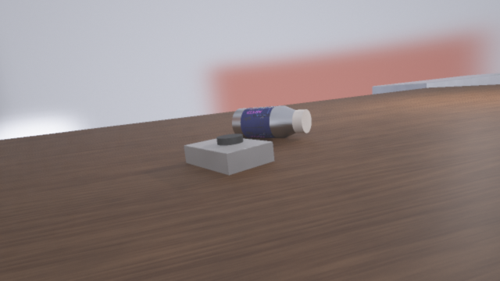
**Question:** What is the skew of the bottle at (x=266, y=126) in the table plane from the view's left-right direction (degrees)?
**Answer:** ~35°

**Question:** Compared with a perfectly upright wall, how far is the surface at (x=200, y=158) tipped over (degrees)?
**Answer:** ~0°

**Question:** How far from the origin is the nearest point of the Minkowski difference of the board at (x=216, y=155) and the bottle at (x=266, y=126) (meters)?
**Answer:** ~0.068m

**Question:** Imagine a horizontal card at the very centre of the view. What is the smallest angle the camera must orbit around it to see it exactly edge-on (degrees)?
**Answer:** ~10°

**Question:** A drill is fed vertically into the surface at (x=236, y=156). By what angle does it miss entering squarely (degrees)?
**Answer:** ~90°

